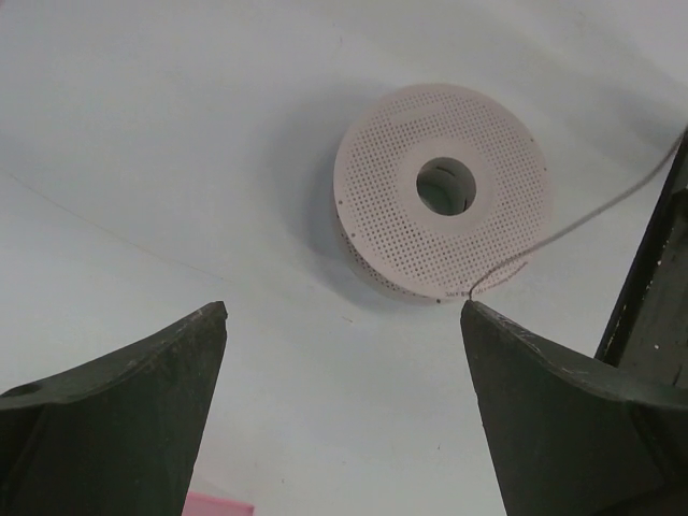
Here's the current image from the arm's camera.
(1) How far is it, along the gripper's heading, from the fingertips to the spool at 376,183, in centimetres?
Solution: 19.6 cm.
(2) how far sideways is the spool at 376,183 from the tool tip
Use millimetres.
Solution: Right 29 mm.
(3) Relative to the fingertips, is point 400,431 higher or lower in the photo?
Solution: Lower.
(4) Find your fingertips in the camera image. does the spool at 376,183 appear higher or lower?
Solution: Higher.
